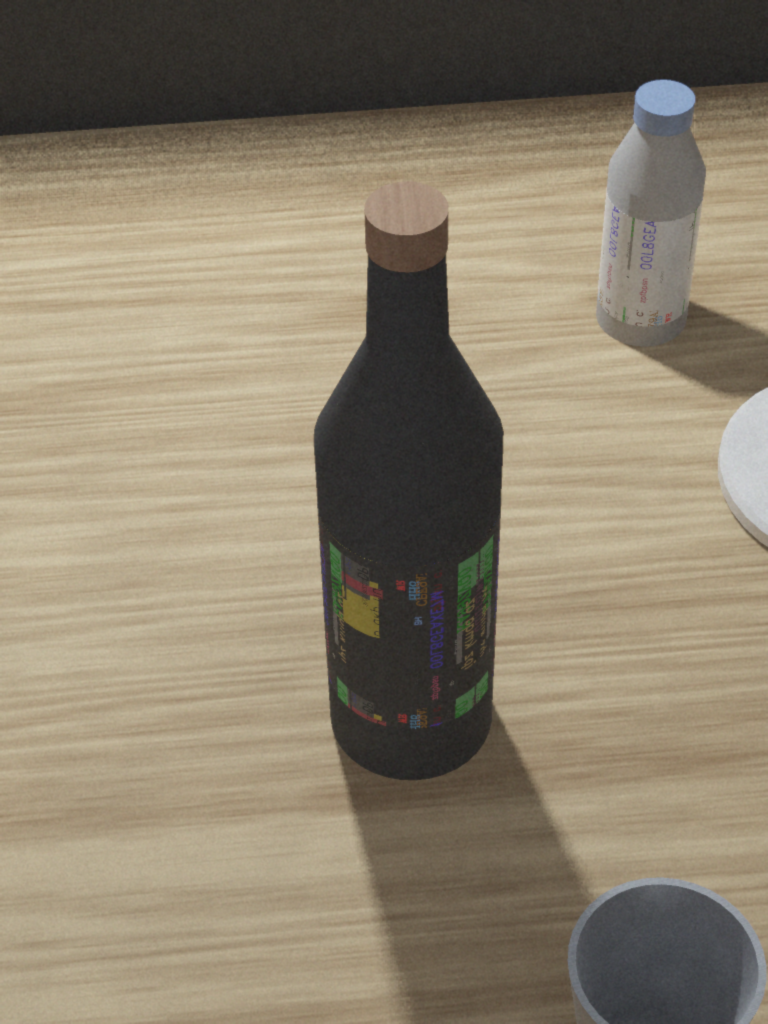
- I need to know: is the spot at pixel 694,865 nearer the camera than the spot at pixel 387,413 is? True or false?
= false
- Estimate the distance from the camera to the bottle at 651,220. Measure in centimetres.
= 101.3
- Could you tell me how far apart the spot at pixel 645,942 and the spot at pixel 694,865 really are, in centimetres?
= 8.9
